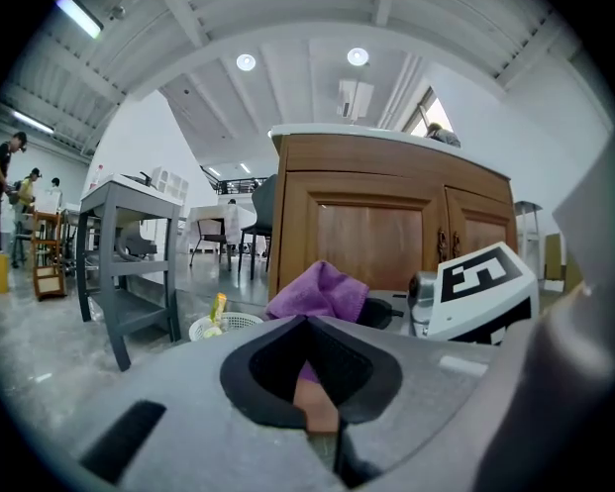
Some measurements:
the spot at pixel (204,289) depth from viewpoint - 726 mm
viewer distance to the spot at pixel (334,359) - 71 mm
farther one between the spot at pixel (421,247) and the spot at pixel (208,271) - the spot at pixel (208,271)
